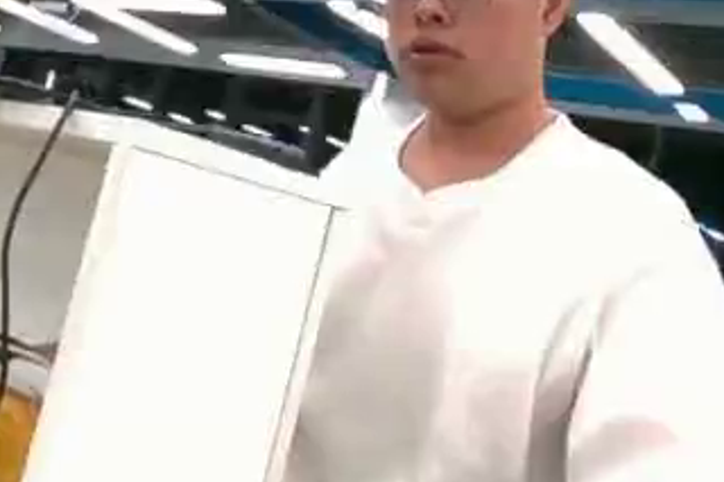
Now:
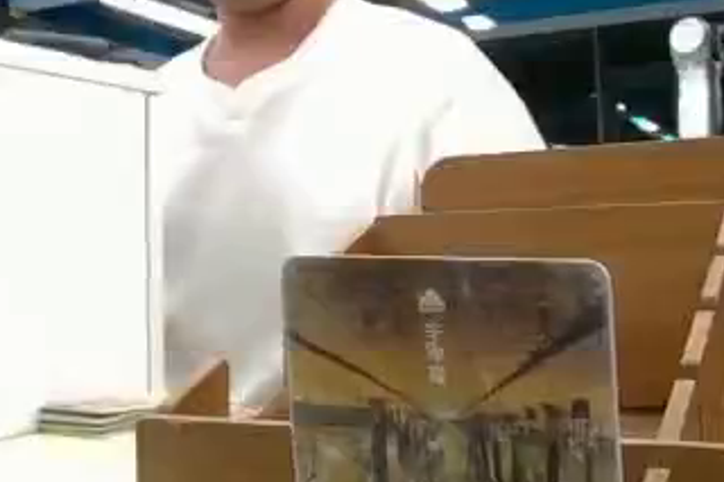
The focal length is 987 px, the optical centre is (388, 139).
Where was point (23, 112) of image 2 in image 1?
[204, 211]
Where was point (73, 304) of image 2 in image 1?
[204, 414]
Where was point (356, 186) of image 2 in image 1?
[524, 338]
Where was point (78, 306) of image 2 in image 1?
[208, 417]
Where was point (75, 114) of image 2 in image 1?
[255, 219]
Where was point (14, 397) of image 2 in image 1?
out of view
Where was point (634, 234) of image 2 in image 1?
out of view
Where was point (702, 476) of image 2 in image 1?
out of view
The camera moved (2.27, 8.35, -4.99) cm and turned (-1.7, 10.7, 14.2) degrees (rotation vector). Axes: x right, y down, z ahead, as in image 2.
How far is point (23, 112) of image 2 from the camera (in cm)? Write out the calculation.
Same point in image 1: (204, 211)
Lens distortion: small
With the camera's turn undone = (204, 211) rotated by (1.7, -10.7, -14.2) degrees = (28, 253)
Parallax in y = 253 - 112 = 141 px
Pixels from centre = 253 - 139 = 114 px
Depth = (focal length · move down - pixels from centre · move ahead) / parallax = (987 · 8.35 - 114 · (-4.99)) / 141 = (8241.45 - (-568.86)) / 141 = 8810.31 / 141 = 62.5 cm
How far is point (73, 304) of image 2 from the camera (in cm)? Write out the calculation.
Same point in image 1: (204, 414)
Lens distortion: small
With the camera's turn undone = (204, 414) rotated by (1.7, -10.7, -14.2) degrees = (83, 456)
Parallax in y = 456 - 304 = 152 px
Pixels from centre = 456 - 139 = 317 px
Depth = (focal length · move down - pixels from centre · move ahead) / parallax = (987 · 8.35 - 317 · (-4.99)) / 152 = (8241.45 - (-1581.83)) / 152 = 9823.28 / 152 = 64.6 cm
